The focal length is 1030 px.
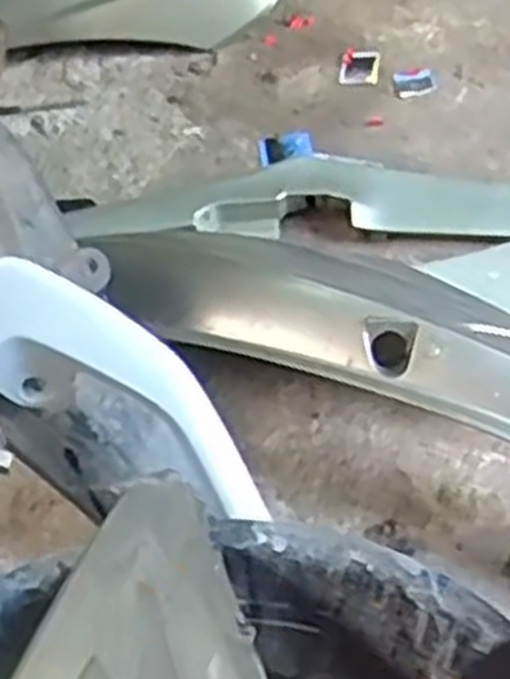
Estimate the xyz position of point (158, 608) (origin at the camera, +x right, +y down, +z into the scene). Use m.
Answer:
(-0.049, 0.138, 0.541)

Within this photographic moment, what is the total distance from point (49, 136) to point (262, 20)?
317 millimetres

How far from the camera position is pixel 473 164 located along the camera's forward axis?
113.1 centimetres

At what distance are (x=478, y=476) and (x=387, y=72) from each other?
563mm

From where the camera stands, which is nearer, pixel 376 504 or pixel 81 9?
pixel 376 504

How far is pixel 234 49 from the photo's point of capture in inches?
51.01

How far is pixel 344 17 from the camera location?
4.440ft

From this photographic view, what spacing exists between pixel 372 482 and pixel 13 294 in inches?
14.69

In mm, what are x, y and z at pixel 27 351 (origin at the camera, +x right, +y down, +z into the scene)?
(-151, 8, 707)

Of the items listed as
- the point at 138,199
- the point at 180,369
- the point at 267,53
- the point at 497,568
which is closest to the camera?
the point at 180,369

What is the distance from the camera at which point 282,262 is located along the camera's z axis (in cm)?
89.0

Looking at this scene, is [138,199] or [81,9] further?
[81,9]

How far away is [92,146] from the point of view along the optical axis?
1.215 m

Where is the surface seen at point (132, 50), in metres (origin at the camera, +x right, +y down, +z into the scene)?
(-0.154, -0.367, 1.315)

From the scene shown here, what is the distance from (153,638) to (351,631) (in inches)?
5.72

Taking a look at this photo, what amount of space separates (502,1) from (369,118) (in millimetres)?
277

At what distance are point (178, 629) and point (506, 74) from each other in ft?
2.910

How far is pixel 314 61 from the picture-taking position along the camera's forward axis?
1260 millimetres

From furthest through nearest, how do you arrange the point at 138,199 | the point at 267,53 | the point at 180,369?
the point at 267,53, the point at 138,199, the point at 180,369

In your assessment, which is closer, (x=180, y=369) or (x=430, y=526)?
(x=180, y=369)

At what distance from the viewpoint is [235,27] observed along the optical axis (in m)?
1.374

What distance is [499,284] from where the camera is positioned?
98.9 cm

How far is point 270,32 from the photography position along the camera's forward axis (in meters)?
1.308
